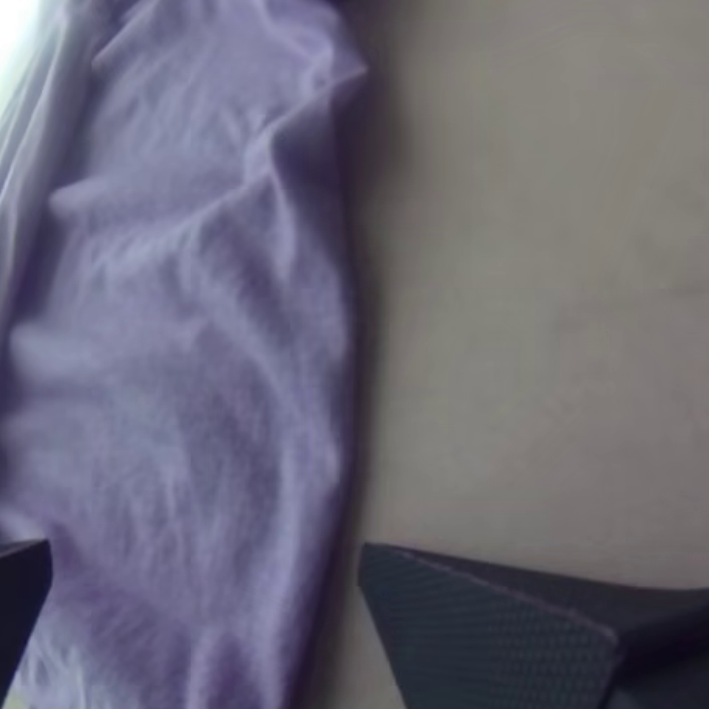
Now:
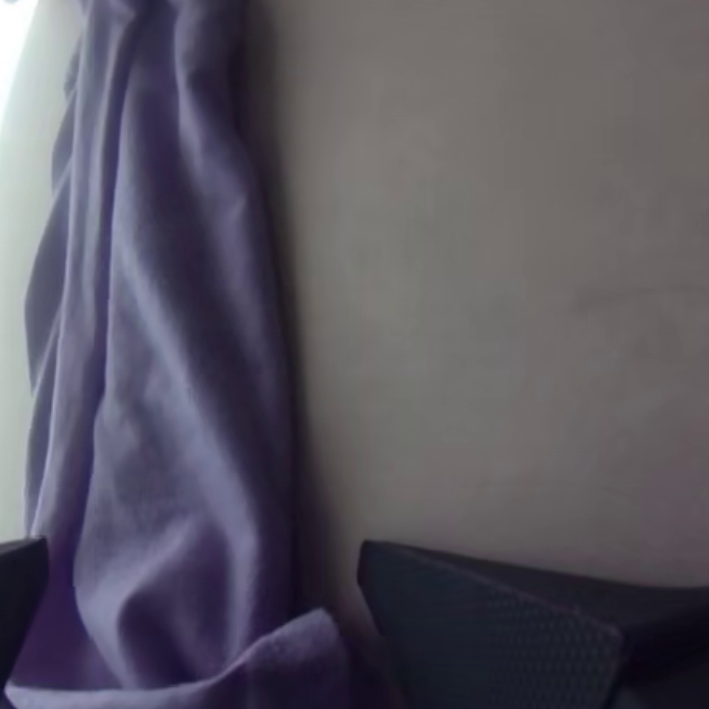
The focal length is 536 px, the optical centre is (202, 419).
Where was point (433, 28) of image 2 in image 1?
[565, 71]
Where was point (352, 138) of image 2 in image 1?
[489, 146]
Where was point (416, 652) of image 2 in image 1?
on the gripper
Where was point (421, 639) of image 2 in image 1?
on the gripper
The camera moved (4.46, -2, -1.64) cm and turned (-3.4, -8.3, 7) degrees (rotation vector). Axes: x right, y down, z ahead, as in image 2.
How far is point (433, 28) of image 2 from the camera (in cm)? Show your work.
Match in image 1: (565, 71)
Lens distortion: too large to triangulate
Depth by eye ≈ 9.3 cm
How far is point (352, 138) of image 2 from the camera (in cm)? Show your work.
Match in image 1: (489, 146)
Lens distortion: too large to triangulate
Depth by eye ≈ 11.3 cm
